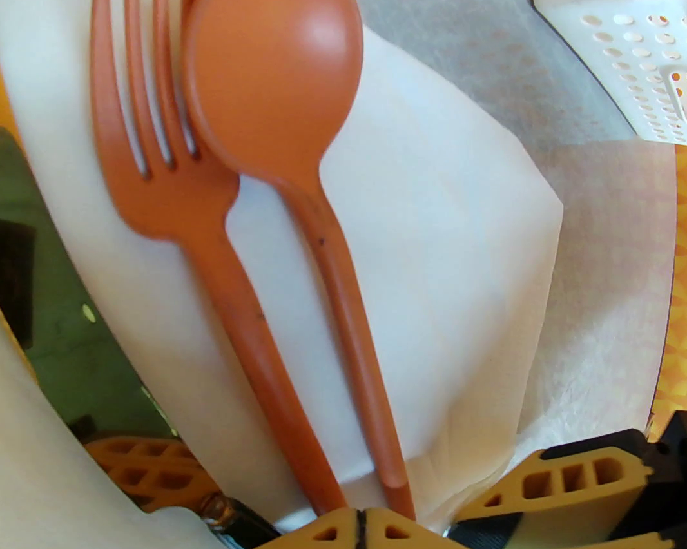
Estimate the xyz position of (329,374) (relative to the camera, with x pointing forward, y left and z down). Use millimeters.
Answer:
(94, 3, 22)

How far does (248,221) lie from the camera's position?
0.258 ft

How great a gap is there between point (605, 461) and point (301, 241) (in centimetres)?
11.1

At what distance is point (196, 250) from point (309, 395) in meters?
0.042

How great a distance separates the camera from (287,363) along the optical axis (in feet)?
0.286

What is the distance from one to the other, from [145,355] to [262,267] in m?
0.028

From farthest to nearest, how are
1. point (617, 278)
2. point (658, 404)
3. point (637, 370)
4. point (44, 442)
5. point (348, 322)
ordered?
point (658, 404), point (637, 370), point (617, 278), point (348, 322), point (44, 442)

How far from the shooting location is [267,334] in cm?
7.8

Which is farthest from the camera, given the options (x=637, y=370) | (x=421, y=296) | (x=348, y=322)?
(x=637, y=370)

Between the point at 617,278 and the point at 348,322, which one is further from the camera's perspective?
the point at 617,278

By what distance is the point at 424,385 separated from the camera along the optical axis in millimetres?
117

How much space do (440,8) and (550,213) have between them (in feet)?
0.299

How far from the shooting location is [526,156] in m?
0.141

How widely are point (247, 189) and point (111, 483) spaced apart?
62 millimetres

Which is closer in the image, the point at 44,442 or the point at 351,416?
the point at 44,442

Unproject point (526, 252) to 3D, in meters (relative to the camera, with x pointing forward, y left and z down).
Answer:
(0.146, -0.065, -0.008)

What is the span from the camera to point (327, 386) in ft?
0.310

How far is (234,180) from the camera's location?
0.072m

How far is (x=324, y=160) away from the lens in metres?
0.088

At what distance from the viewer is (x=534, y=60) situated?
14.3cm

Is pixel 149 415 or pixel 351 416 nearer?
pixel 149 415

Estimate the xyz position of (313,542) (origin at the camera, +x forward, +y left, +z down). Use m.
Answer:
(0.068, 0.006, 0.048)

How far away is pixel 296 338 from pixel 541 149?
0.399 ft
